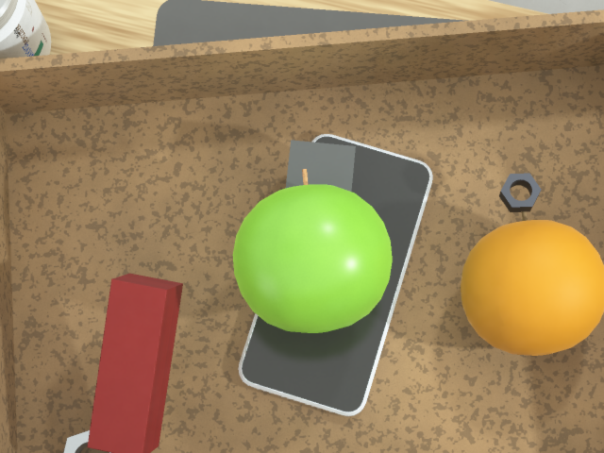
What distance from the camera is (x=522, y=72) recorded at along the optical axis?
76.5cm

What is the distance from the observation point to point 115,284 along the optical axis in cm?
66.2

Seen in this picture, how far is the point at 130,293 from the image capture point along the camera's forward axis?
661 mm

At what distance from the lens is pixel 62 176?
0.752 meters

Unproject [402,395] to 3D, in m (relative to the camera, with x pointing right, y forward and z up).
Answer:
(0.057, 0.722, -0.096)

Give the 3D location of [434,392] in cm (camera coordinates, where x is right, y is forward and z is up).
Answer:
(7.6, 72.2, -9.4)

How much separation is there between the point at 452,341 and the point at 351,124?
0.142 metres

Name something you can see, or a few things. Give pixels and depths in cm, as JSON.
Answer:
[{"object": "block", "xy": [134, 364], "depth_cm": 66.3}]

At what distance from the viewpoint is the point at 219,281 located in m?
0.737

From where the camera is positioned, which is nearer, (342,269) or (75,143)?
(342,269)

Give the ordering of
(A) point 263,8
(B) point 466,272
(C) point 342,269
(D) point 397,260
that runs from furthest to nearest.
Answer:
(A) point 263,8
(D) point 397,260
(B) point 466,272
(C) point 342,269

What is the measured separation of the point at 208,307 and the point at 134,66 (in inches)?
5.68

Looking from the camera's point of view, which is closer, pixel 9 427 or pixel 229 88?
pixel 9 427

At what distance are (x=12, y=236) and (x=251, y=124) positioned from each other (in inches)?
6.12

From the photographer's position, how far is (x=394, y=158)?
745 mm

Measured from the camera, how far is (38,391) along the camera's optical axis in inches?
28.49

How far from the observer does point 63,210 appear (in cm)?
74.7
